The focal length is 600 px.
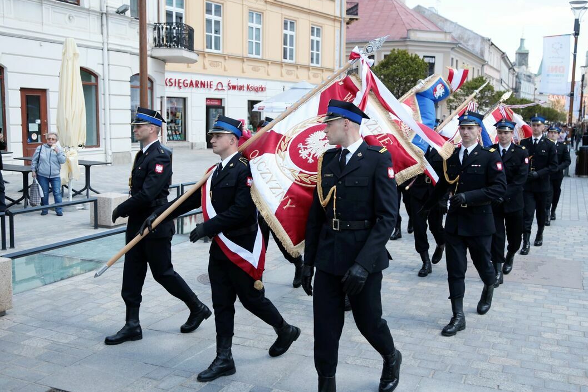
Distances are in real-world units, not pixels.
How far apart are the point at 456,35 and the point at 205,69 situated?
171 ft

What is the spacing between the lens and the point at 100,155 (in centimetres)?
2084

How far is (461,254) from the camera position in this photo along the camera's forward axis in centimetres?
577

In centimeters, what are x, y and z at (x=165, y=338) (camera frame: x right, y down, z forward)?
(-114, 127, 540)

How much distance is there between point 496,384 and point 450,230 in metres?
1.76

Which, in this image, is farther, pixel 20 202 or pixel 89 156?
pixel 89 156

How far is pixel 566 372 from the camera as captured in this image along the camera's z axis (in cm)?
468

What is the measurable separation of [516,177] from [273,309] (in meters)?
3.96

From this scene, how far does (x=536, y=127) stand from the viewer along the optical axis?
9.99 meters

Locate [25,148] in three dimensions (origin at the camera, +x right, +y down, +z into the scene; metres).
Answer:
(-8.01, -1.43, 18.26)

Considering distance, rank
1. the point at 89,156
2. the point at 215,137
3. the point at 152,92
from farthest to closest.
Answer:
the point at 152,92
the point at 89,156
the point at 215,137

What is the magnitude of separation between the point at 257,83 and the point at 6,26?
56.6ft

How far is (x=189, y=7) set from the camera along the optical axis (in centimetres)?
2916

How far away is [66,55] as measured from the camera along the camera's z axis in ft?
44.0

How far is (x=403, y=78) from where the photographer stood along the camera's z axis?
38635 millimetres

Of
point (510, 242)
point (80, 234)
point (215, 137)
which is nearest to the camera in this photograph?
point (215, 137)

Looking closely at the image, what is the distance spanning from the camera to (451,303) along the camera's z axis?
19.1ft

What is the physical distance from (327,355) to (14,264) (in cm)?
401

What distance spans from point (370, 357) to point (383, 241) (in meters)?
1.50

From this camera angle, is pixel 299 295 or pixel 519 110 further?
pixel 519 110

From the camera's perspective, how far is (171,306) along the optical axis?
629 centimetres

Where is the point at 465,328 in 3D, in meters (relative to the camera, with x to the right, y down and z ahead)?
(1.64, 1.27, 5.69)

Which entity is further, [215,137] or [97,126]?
[97,126]
